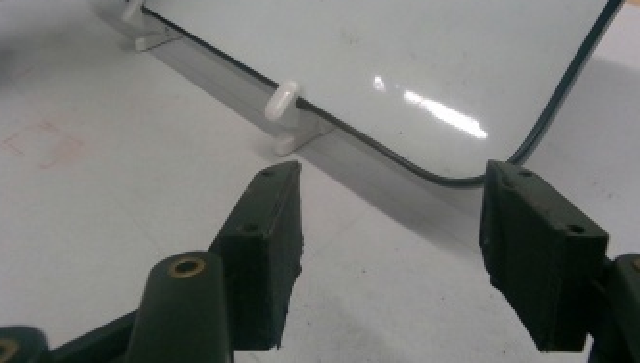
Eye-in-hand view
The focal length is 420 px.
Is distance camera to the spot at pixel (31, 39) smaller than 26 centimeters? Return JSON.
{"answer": false}
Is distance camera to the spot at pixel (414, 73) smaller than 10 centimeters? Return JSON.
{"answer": false}
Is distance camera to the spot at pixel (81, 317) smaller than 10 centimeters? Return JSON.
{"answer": false}
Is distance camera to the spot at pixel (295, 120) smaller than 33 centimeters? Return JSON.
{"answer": true}
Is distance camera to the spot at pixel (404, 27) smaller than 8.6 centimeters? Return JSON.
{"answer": false}
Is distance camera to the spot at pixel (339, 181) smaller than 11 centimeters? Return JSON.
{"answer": false}
